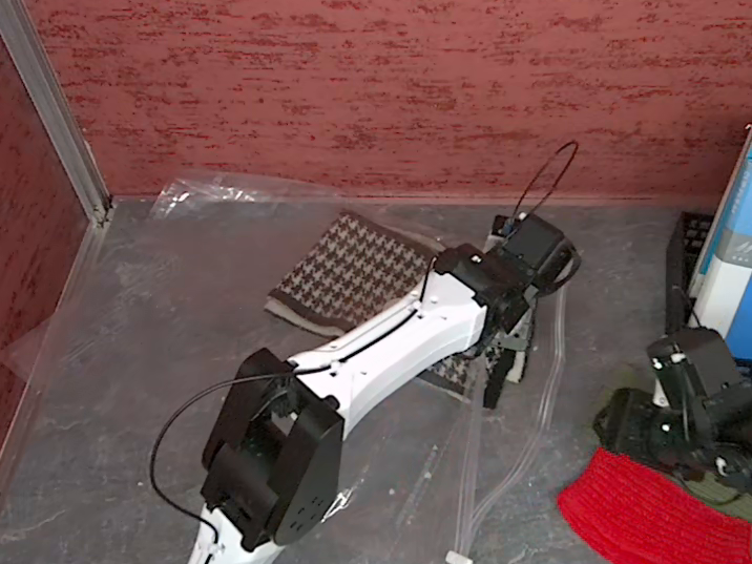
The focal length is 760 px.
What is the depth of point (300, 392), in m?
0.56
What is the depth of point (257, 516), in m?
0.56
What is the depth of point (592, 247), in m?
1.18
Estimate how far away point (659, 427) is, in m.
0.72
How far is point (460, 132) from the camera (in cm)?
115.1
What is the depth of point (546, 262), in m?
0.75
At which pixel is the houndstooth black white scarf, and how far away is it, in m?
(357, 267), 1.118 m
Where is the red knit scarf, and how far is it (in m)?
(697, 557), 0.852 m
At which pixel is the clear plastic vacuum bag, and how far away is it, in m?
(222, 271), 1.120 m
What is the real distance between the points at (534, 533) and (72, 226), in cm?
86.1
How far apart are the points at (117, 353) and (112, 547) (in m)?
0.27
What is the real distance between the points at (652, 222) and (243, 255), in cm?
64.5
